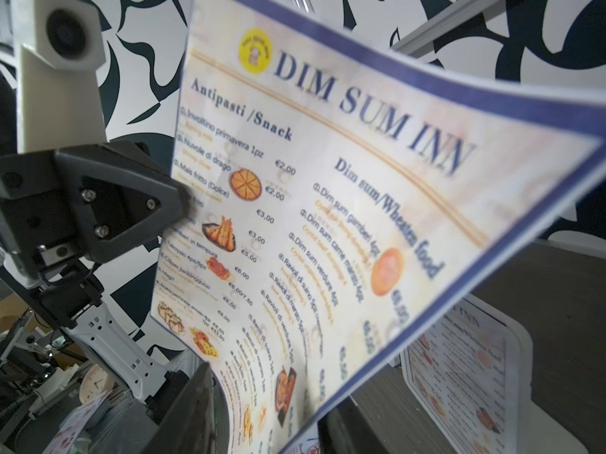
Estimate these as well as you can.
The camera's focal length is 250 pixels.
Point column 131, row 319 or point column 555, row 389: which one is nearer the camera?
Point column 555, row 389
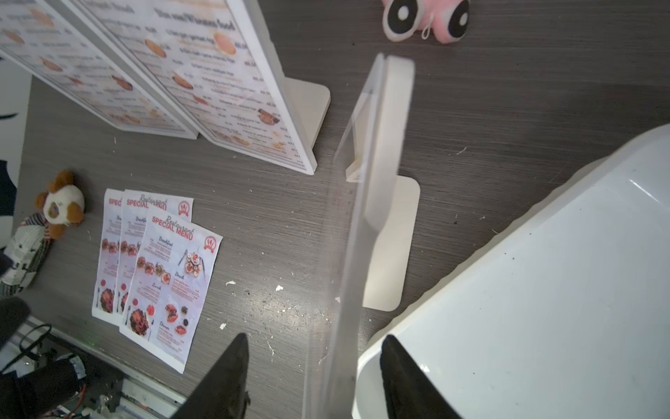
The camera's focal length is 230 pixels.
Point column 318, row 173 or point column 181, row 262: which one is nearer the camera?
Point column 318, row 173
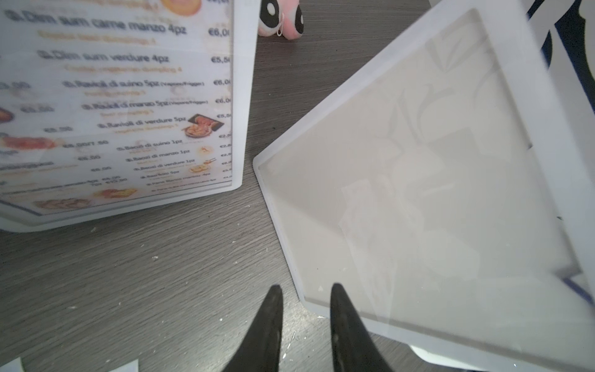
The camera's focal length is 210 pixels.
Point column 243, row 124 or point column 294, row 273: which one is nearer the camera?
Point column 243, row 124
